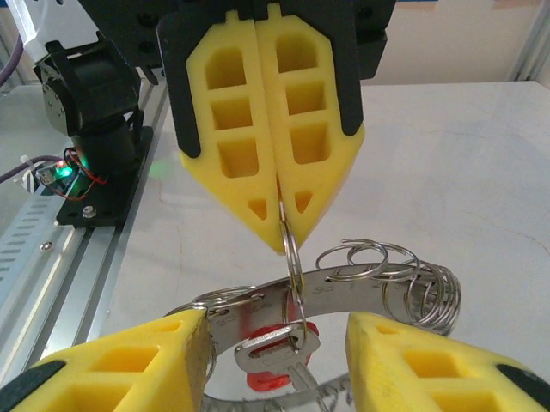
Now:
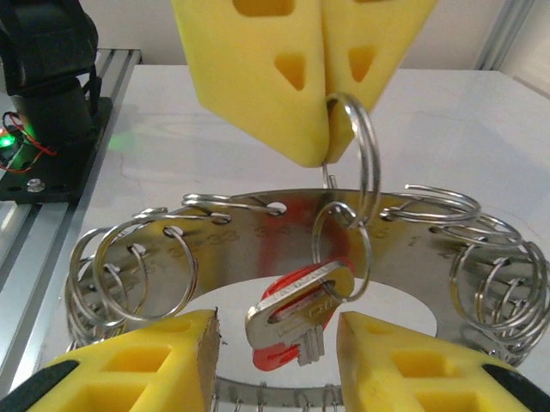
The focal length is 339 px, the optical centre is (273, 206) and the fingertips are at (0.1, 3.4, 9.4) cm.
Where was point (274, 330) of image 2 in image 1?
[258, 363]
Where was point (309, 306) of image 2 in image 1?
[282, 351]
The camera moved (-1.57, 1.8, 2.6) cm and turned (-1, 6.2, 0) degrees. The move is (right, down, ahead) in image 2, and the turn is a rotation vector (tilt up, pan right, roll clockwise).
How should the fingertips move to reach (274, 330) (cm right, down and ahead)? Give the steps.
Same point in image 1: (258, 363)
Lens distortion: small
With the camera's turn undone = (258, 363) rotated by (1, -6.2, 0) degrees = (221, 357)
Parallax in x = 221 - 274 = -53 px
Pixels from centre = 221 - 273 = -52 px
Depth = (focal length × move right - pixels from centre × move ahead) / parallax = (339 × (-1.57) - (-52) × 2.6) / (-53) = (-532.23 - (-135.2)) / (-53) = -397.03 / (-53) = 7.5 cm
Right of the camera = (x - centre x) × depth / focal length = (274 - 273) × 7.5 / 339 = 0.0 cm
Down from the camera = (y - centre y) × depth / focal length = (330 - 206) × 7.5 / 339 = 2.7 cm
From the fingertips = (right, down, depth) - fingertips = (0.0, 2.7, 7.5) - (0.1, 3.4, 9.4) = (-0.1, -0.7, -1.9) cm
Between the fingers? maybe
